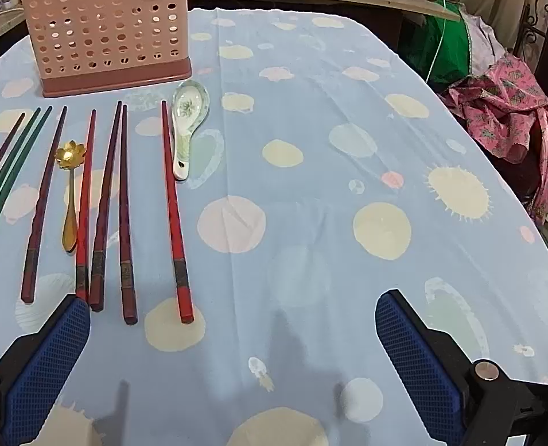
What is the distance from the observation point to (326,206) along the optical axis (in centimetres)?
25.6

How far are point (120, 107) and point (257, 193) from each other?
18.5 centimetres

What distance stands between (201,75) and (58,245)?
0.871 ft

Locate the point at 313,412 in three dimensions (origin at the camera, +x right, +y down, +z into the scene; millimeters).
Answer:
(21, 94, 159)

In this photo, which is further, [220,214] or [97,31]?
[97,31]

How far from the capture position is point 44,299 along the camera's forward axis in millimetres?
182

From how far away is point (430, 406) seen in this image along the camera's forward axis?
0.077m

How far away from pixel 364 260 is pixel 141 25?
31.4 cm

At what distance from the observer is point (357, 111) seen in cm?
35.1

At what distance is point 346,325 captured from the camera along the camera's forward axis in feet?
0.637

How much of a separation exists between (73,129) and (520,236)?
0.425m

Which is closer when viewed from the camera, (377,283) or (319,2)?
(377,283)

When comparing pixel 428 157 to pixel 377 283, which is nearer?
pixel 377 283

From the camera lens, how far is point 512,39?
3.276ft

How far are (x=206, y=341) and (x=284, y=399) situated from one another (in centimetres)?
5.2

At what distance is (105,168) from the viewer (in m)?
0.260

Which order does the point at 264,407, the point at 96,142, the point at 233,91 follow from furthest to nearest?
the point at 233,91 → the point at 96,142 → the point at 264,407

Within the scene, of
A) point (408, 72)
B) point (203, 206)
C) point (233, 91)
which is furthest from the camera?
point (408, 72)

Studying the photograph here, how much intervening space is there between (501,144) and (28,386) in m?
1.065

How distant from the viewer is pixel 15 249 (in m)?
0.202

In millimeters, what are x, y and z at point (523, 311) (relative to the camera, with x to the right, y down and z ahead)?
(182, 66, 205)

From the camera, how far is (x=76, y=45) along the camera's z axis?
1.000ft

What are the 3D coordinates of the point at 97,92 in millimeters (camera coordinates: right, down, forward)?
(-198, -148, 349)
